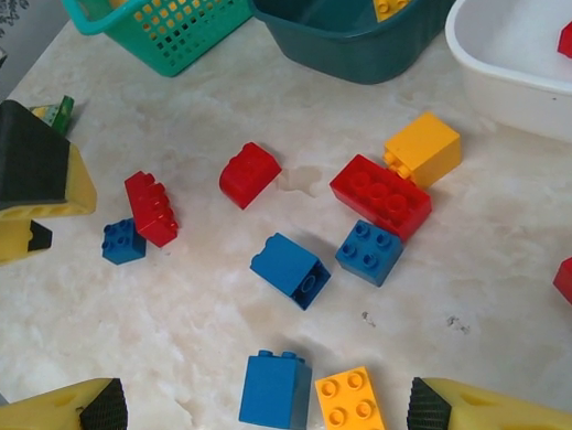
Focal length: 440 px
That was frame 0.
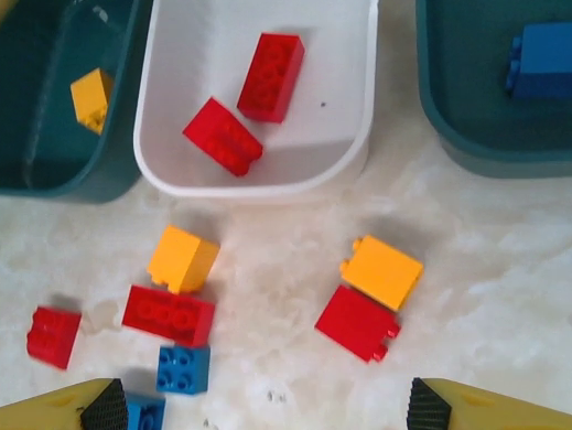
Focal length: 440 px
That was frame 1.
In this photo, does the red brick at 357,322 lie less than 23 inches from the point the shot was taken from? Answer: yes
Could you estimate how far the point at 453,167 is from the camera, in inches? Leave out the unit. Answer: 12
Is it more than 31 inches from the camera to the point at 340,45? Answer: no
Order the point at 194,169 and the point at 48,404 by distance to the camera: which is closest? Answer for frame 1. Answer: point at 48,404
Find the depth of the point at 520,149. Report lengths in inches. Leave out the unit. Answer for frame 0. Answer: 12
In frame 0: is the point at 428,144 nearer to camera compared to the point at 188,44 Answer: yes
